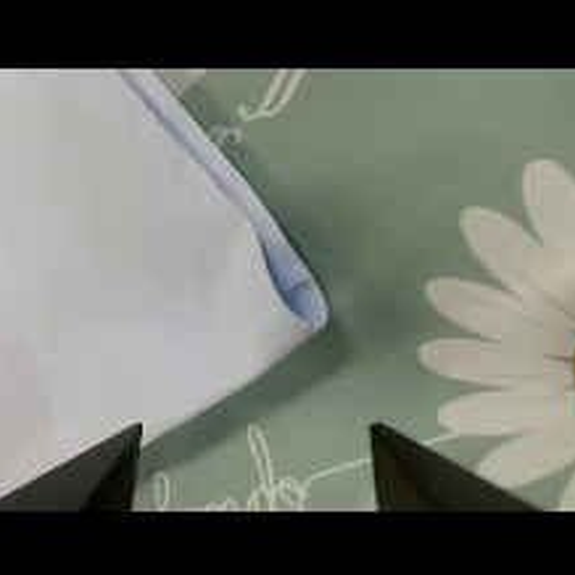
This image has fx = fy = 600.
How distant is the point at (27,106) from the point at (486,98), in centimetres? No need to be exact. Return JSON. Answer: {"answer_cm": 17}
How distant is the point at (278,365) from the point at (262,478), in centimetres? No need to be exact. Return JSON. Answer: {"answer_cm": 6}
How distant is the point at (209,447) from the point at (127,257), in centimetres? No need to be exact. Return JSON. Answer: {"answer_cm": 9}
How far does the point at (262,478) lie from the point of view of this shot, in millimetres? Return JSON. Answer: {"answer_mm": 246}
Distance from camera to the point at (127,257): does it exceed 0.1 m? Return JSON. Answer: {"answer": true}
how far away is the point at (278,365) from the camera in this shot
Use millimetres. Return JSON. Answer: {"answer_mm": 223}
